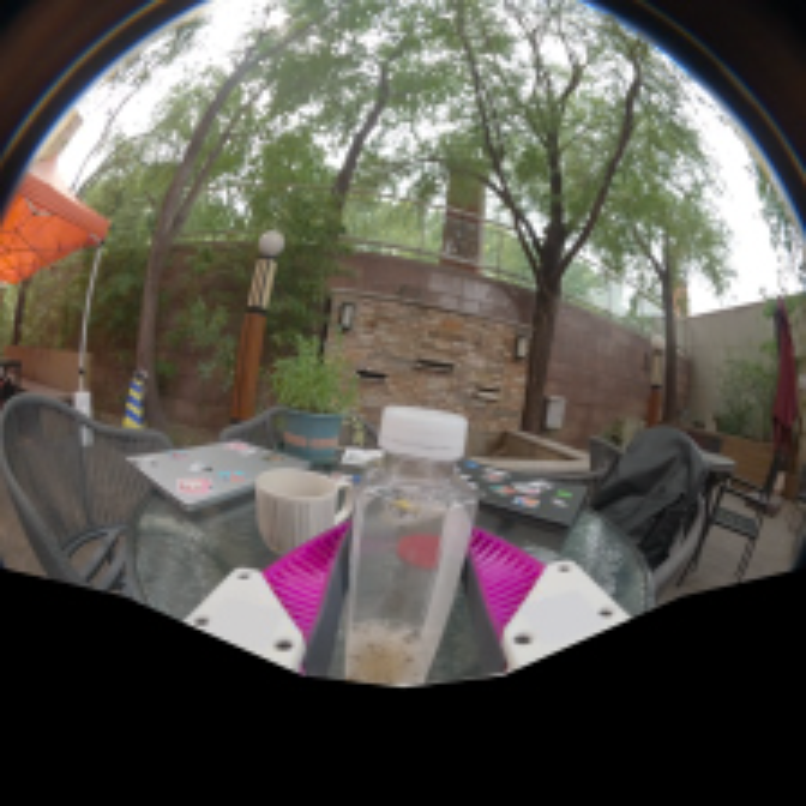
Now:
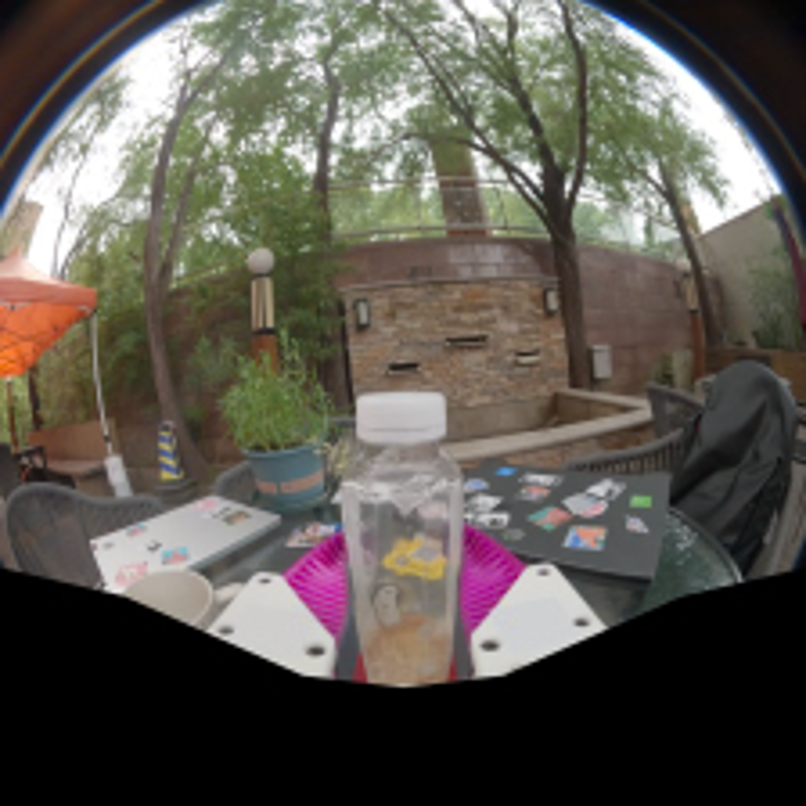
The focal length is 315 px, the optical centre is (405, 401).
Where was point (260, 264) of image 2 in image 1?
[271, 246]
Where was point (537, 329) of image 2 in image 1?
[502, 369]
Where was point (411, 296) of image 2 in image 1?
[395, 312]
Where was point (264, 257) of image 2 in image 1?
[276, 240]
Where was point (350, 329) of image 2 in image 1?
[331, 328]
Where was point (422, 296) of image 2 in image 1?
[405, 315]
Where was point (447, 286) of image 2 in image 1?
[430, 311]
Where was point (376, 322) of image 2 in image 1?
[356, 327]
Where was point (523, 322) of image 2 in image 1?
[490, 360]
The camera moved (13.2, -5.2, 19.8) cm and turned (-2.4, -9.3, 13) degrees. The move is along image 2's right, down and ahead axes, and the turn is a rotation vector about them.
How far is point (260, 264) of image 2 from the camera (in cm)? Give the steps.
Same point in image 1: (271, 246)
Lens distortion: too large to triangulate
Estimated depth ≈ 219.3 cm
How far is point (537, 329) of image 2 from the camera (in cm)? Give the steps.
Same point in image 1: (502, 369)
Lens distortion: too large to triangulate
Estimated depth ≈ 313.1 cm
